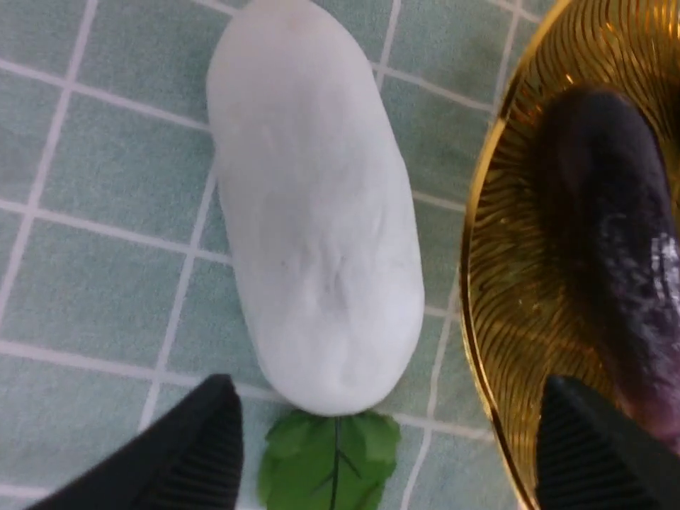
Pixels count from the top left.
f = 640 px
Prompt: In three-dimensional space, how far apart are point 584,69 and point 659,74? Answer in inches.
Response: 1.6

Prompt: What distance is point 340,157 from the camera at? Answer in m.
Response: 0.179

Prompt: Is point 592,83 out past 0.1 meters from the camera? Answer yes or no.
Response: Yes

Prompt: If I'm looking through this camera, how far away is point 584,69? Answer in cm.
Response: 23.1

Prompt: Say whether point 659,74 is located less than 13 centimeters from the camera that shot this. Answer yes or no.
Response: No

